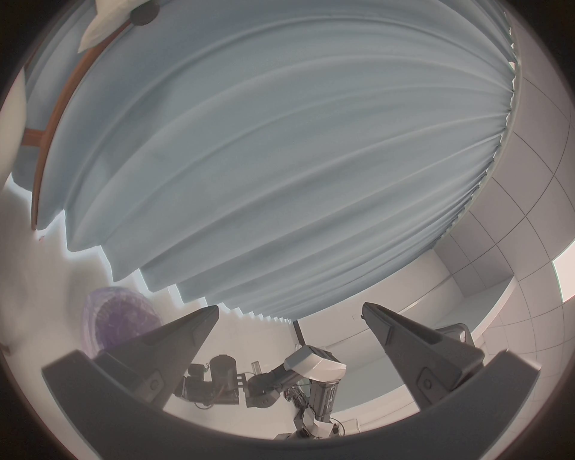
Between the surface at (x=286, y=300) and the surface at (x=377, y=224), the lens is nearest to the surface at (x=377, y=224).
The 3D distance between the surface at (x=169, y=125) and the surface at (x=255, y=323) comes to 60.2 in.
Looking through the camera, the surface at (x=332, y=289) is about 55.6 in away.
In this image, the depth of the surface at (x=169, y=125) is roughly 7.4 in.
Of the surface at (x=255, y=323) and the surface at (x=265, y=90), the camera is farther from the surface at (x=255, y=323).
